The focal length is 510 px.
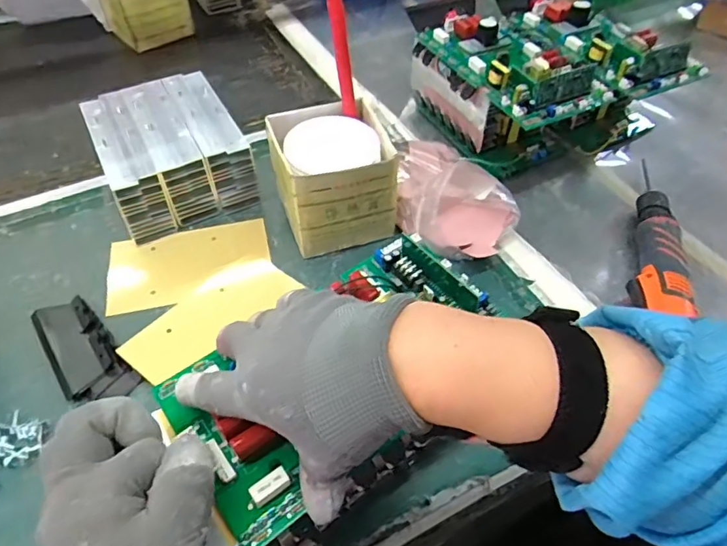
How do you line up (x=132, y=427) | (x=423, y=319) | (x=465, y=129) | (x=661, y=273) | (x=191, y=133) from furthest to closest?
(x=465, y=129)
(x=191, y=133)
(x=661, y=273)
(x=132, y=427)
(x=423, y=319)

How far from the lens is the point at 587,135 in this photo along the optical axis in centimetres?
65.0

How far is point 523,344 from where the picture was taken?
230 mm

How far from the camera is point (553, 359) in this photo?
22.6 cm

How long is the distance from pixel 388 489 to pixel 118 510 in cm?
20.9

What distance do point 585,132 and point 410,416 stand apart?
56.6 centimetres

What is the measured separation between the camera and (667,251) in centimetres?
48.7

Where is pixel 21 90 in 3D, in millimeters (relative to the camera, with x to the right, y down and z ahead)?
(-527, -283, 783)

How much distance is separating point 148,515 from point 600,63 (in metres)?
0.60

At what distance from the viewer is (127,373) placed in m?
0.45

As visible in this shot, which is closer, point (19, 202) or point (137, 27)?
point (19, 202)

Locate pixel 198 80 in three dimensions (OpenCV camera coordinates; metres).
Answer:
(-0.195, -0.227, 0.597)

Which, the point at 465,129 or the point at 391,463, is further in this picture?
the point at 465,129

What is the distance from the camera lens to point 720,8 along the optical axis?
77.2 centimetres

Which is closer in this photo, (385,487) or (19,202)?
(385,487)

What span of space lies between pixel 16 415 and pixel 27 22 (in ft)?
2.33

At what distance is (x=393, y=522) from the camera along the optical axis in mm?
374

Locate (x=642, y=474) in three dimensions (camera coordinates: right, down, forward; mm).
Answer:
(111, 80, 205)

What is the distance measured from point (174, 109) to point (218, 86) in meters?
0.21

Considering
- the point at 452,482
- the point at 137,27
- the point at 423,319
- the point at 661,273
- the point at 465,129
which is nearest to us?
the point at 423,319

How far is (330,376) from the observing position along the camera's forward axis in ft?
0.76

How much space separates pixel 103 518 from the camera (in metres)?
0.23

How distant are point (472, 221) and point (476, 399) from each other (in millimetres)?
361
